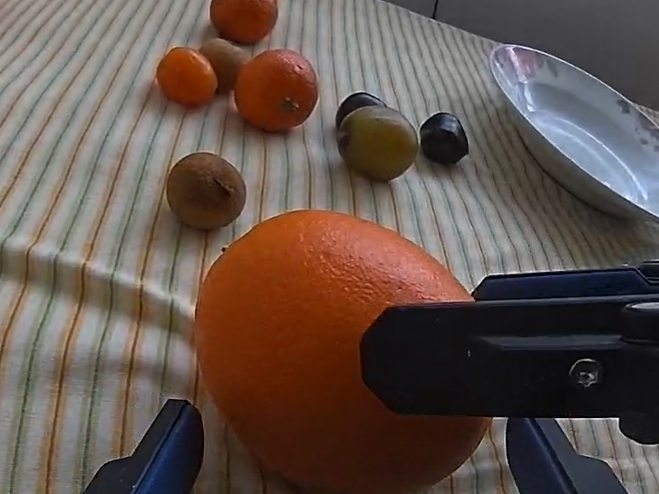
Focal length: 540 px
Give me the width of the fuzzy brown oval fruit located at x=203, y=183, please.
Answer: 26 millimetres
